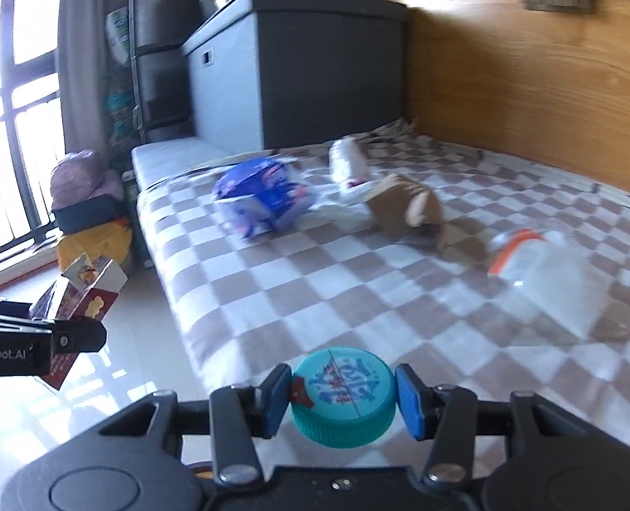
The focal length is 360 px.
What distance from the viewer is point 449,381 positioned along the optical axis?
0.190 meters

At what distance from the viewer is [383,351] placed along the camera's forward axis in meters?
0.218

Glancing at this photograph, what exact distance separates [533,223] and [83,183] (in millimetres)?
1480

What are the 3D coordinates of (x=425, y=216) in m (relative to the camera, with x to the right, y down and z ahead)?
(0.094, -0.035, 0.296)

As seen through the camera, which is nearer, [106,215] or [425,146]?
[425,146]

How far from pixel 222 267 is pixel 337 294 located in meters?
0.115

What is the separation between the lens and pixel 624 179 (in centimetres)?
39.6

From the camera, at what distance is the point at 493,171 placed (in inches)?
22.16

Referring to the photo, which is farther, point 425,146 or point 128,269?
point 128,269

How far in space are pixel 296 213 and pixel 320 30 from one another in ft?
1.430

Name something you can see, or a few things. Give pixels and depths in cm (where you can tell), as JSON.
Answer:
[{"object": "brown paper bag", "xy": [405, 208], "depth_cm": 33.2}, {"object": "orange strip", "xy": [512, 250], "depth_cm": 25.8}, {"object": "teal bottle cap", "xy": [343, 404], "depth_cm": 12.2}, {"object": "blue wrapper", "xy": [262, 199]}, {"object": "white crumpled wrapper", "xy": [348, 163], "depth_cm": 43.1}]

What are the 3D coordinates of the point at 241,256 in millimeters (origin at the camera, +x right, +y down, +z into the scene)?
(-71, 0, 341)

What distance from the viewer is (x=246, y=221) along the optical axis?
35.6 centimetres

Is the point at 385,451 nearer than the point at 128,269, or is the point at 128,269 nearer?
the point at 385,451

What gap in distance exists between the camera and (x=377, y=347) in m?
0.221

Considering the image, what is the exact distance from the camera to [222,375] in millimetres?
211

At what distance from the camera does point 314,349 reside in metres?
0.223

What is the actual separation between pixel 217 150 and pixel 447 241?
69.3 cm
